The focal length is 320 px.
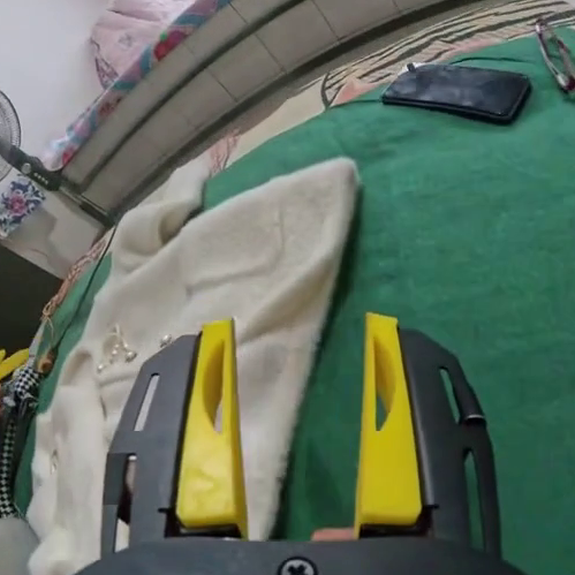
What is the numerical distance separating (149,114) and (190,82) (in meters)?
0.294

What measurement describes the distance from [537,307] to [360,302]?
16.0 centimetres

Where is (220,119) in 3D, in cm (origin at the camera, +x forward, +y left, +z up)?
(144.2, 32.4, 81.0)

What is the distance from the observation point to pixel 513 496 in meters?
0.146

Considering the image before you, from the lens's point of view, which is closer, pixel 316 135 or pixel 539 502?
pixel 539 502

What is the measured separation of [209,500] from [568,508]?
216 mm

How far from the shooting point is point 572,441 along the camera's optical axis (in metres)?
0.139

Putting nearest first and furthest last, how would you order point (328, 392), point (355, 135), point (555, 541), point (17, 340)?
point (555, 541), point (328, 392), point (355, 135), point (17, 340)

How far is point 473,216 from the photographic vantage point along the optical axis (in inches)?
10.93

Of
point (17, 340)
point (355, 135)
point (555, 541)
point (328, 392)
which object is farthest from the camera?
point (17, 340)

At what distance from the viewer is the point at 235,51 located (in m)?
1.156

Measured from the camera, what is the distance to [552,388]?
0.165 metres

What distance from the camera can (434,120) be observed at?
0.382m

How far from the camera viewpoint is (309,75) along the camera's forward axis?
1204 millimetres

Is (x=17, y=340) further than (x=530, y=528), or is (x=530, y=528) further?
(x=17, y=340)

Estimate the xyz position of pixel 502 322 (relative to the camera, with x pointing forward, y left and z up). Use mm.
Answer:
(214, -165, -23)

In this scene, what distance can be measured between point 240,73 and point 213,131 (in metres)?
0.337

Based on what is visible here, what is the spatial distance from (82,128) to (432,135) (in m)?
1.850

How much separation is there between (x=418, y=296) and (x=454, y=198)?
118 millimetres

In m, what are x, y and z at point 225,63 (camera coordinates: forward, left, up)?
(1.207, 0.273, 0.959)

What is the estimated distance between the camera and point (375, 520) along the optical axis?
0.054 meters

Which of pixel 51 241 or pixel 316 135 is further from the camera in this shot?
pixel 51 241

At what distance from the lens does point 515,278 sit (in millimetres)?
223
